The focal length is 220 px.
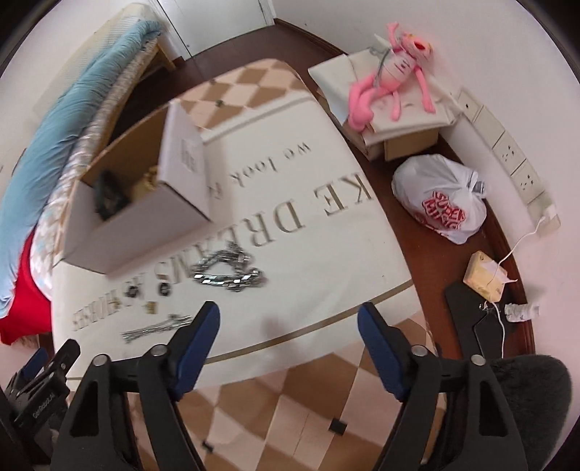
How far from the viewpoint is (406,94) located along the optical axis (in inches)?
20.00

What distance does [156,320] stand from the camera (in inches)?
7.11

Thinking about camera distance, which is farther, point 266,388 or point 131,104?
point 131,104

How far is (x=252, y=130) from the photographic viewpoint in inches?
8.88

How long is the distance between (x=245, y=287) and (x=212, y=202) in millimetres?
91

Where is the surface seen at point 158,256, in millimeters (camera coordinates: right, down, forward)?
(-132, 10, 201)

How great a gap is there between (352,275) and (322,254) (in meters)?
0.028

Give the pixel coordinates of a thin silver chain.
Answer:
(156, 328)

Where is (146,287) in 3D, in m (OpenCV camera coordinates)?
(-0.145, 0.042, 0.194)

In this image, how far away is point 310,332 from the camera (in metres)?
0.153

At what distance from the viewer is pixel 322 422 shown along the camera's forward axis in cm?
12.9

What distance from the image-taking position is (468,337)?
0.435 meters

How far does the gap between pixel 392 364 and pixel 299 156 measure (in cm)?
18.7

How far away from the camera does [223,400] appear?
147 mm

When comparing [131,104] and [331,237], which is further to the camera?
[131,104]

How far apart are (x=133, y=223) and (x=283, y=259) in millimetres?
131

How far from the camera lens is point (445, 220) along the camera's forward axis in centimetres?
42.3

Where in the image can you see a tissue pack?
[485, 277]

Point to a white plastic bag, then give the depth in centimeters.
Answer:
(440, 199), 43.2 centimeters

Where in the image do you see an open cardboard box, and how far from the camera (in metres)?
[137,224], 0.158 metres

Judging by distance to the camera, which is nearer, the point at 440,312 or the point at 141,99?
the point at 440,312

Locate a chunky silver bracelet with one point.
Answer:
(226,271)

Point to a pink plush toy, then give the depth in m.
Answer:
(391,69), 0.454 m
